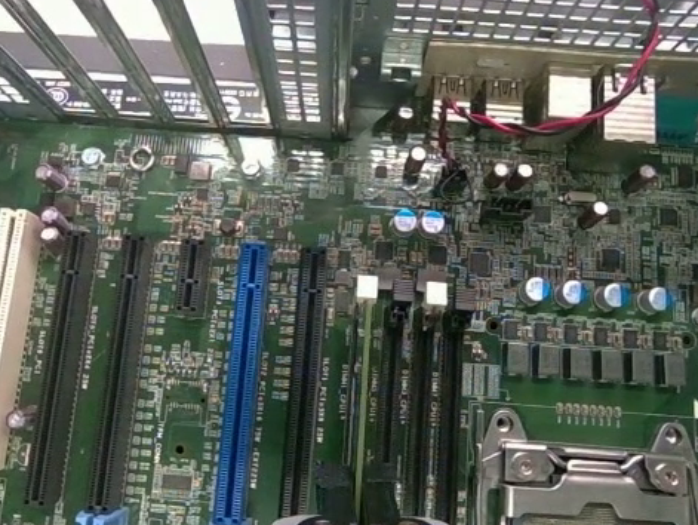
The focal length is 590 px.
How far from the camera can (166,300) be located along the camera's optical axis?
0.200 m

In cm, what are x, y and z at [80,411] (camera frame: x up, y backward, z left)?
(-5.0, -19.1, 9.0)

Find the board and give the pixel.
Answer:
(147, 166)

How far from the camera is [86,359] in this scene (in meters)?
0.194

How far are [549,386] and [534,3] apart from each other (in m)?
0.119

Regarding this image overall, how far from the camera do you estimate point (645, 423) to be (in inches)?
7.74

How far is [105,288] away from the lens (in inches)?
7.86

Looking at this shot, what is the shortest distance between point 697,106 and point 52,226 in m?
0.227

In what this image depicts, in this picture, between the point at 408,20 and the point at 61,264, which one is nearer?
the point at 408,20

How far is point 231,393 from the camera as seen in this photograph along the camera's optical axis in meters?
0.189

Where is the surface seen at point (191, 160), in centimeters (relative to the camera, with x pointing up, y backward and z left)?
(3.7, -21.0, 5.7)

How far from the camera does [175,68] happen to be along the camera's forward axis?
0.172 metres

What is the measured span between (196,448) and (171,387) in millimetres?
22

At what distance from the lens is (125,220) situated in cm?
20.5

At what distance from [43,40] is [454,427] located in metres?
0.171

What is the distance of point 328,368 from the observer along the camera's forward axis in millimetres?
197

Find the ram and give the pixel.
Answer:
[360,408]

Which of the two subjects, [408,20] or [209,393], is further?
[209,393]
